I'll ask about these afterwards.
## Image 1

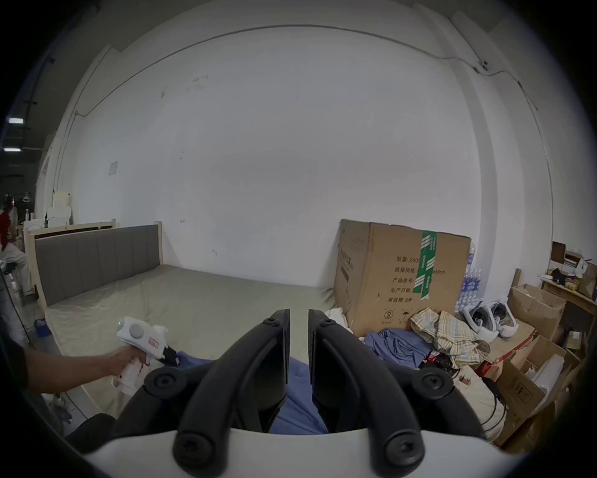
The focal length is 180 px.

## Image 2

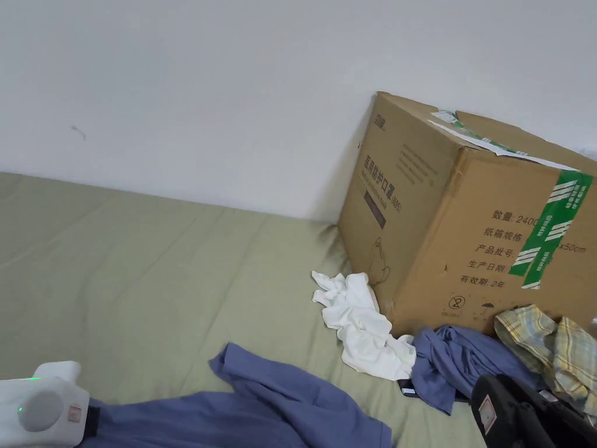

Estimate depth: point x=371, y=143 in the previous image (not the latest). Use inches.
42.3
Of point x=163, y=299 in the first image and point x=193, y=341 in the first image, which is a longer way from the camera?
point x=163, y=299 in the first image
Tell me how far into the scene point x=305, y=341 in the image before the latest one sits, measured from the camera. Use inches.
24.4
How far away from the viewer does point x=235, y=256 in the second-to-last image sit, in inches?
49.1
